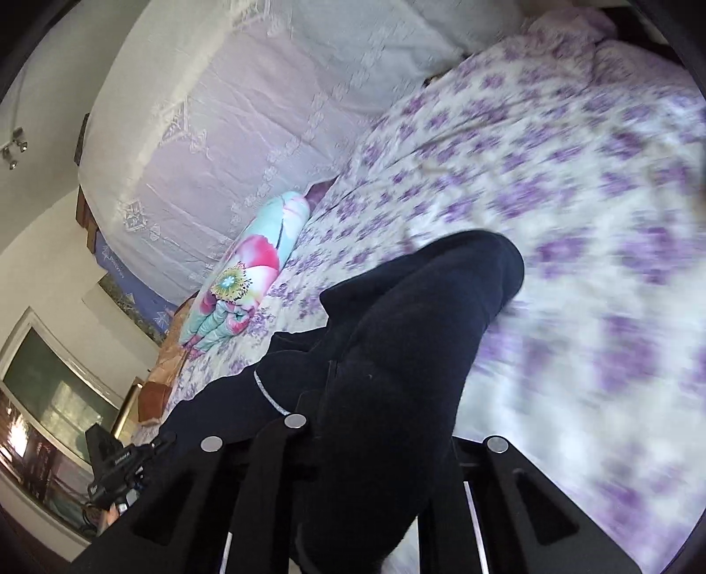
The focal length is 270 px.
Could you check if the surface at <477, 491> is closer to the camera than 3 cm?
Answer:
no
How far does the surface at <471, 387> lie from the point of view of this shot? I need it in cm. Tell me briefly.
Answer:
Relative to the camera, the surface at <471, 387> sits at a depth of 15.0 cm.
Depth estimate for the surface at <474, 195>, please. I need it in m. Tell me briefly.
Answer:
Relative to the camera, the surface at <474, 195> sits at a depth of 0.285 m.
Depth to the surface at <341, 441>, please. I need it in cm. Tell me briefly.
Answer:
From the viewpoint of this photo, the surface at <341, 441> is 7.3 cm away.
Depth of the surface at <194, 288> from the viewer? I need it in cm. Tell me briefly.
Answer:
The range from the camera to the surface at <194, 288> is 105.3 cm.
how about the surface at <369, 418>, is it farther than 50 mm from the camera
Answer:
yes
